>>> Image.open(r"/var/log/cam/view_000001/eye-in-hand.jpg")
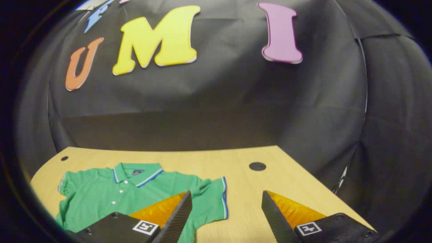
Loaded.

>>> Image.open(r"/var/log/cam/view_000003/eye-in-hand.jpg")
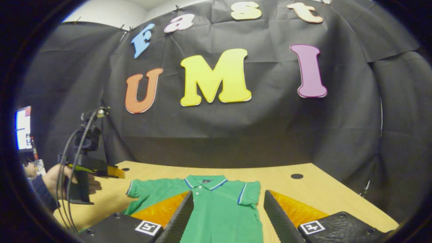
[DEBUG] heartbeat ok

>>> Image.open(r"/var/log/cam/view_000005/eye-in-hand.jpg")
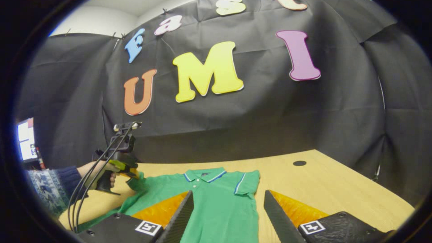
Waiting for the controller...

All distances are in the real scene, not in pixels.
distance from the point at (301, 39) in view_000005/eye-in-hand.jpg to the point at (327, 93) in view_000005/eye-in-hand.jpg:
33 cm
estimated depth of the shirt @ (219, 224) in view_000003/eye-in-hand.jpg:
27 cm
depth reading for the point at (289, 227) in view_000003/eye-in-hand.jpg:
6 cm
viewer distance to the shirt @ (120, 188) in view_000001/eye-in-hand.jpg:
28 cm
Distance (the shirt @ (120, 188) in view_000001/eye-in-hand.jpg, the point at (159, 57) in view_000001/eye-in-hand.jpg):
48 cm
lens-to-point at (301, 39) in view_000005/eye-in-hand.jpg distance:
50 cm
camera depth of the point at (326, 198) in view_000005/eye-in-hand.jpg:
23 cm
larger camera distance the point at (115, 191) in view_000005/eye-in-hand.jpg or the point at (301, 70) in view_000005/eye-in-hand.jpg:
The point at (301, 70) in view_000005/eye-in-hand.jpg
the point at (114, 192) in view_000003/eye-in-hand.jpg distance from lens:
40 cm
